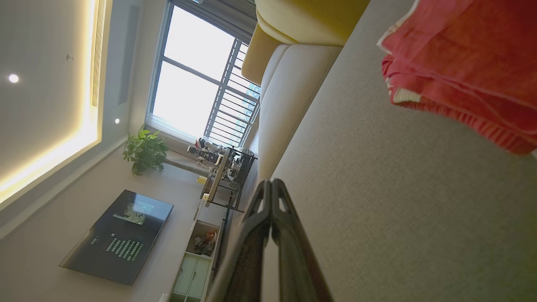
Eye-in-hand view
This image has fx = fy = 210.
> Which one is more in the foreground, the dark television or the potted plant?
the dark television
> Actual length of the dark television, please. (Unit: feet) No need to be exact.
4 ft
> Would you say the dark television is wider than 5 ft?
nope
